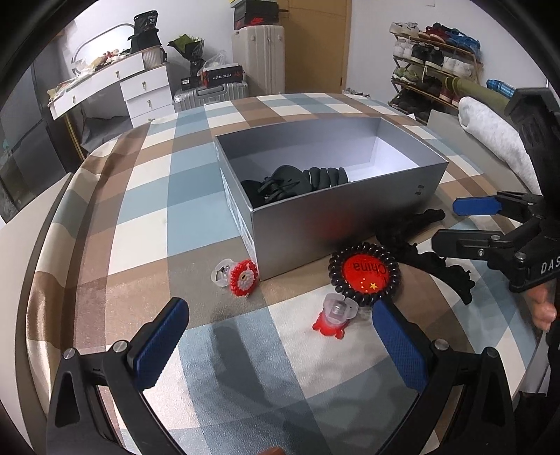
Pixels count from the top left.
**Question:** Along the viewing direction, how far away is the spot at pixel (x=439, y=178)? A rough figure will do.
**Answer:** 153mm

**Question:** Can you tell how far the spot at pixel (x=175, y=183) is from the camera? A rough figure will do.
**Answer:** 216mm

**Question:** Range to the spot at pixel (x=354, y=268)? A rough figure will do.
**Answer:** 141mm

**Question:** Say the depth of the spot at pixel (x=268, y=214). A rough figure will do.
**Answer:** 99mm

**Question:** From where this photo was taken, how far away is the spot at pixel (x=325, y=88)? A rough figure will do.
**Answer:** 1831mm

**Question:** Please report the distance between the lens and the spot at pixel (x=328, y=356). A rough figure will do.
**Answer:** 111mm

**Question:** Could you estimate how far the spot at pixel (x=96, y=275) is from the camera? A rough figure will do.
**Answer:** 139mm

